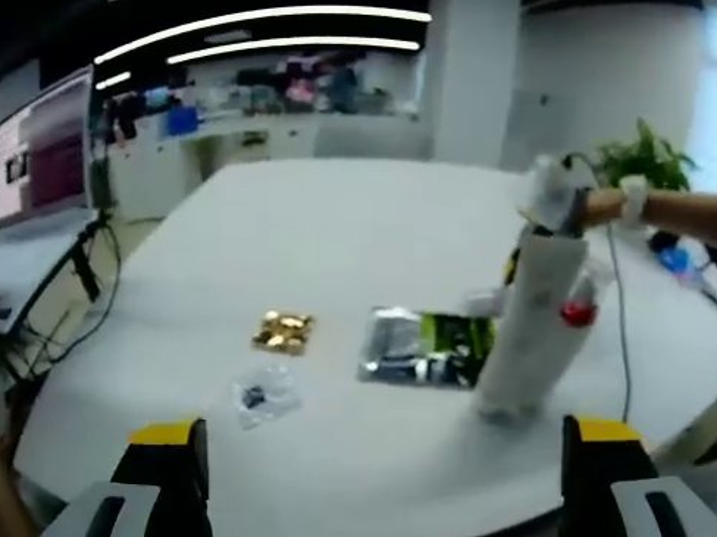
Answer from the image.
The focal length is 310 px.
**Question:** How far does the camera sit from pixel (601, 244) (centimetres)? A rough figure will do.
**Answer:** about 63 centimeters

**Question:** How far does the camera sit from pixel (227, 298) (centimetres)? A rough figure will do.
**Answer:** about 41 centimeters

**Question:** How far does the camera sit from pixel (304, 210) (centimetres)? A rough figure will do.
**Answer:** about 67 centimeters

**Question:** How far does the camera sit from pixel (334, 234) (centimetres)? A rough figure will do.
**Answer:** about 58 centimeters

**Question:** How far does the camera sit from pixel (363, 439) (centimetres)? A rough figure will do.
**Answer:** about 24 centimeters

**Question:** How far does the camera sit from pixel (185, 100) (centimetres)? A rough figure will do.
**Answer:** about 414 centimeters

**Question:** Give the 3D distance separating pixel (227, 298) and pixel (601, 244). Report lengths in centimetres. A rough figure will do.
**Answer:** about 85 centimeters

